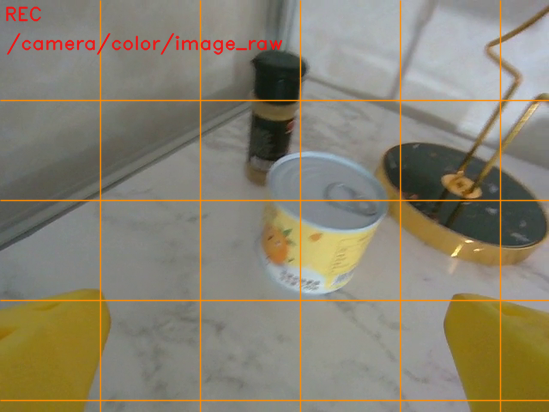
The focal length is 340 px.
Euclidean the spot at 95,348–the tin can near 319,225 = 123 millimeters
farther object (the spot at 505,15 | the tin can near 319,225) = the spot at 505,15
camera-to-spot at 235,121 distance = 379 millimeters
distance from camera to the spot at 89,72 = 276 millimeters
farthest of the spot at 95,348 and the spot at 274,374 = the spot at 274,374
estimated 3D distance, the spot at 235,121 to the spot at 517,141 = 367 millimeters
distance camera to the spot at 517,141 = 434 millimeters
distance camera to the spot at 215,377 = 174 millimeters
